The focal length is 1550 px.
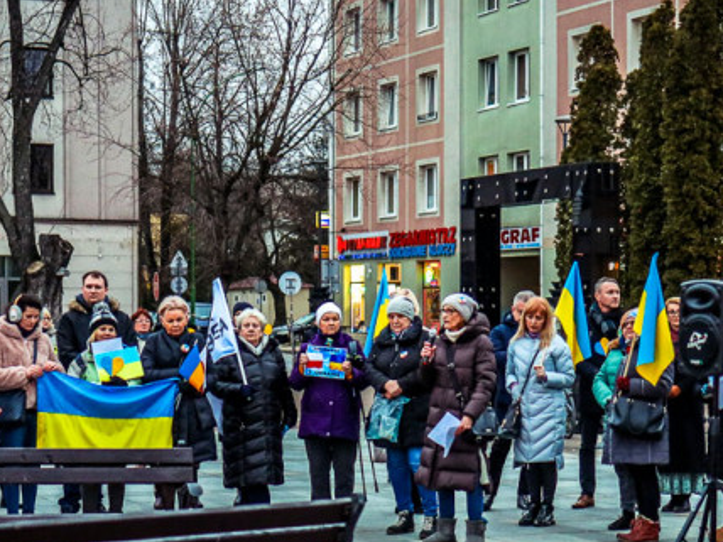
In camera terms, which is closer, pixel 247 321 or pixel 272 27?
pixel 247 321

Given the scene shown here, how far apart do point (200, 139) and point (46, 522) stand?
27847 millimetres

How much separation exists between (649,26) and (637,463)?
23.7 m

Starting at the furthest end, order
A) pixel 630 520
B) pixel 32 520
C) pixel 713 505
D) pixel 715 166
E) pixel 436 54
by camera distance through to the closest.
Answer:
pixel 436 54 → pixel 715 166 → pixel 630 520 → pixel 713 505 → pixel 32 520

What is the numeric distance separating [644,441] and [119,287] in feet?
132

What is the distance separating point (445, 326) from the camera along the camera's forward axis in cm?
1319

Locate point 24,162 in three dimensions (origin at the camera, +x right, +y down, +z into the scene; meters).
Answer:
(-6.89, -2.20, 32.01)

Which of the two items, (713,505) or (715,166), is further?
(715,166)

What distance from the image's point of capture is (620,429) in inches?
495

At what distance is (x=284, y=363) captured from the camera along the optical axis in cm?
1267

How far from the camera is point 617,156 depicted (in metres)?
38.3

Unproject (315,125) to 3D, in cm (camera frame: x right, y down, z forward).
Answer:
(-103, -322, 3483)

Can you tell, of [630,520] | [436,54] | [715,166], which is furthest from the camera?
[436,54]

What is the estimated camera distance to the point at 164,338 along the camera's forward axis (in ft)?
42.3

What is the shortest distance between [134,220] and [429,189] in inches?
392

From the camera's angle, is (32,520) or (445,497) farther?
(445,497)

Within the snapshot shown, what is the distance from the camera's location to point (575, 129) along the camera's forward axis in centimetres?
3818

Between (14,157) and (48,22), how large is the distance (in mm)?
12777

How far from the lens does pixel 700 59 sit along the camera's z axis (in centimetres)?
3370

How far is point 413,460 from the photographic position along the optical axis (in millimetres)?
13737

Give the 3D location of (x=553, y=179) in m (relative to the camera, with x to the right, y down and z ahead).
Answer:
(2.75, -1.30, 22.37)

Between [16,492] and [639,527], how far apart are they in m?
5.24

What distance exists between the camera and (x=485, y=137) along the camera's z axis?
161 ft
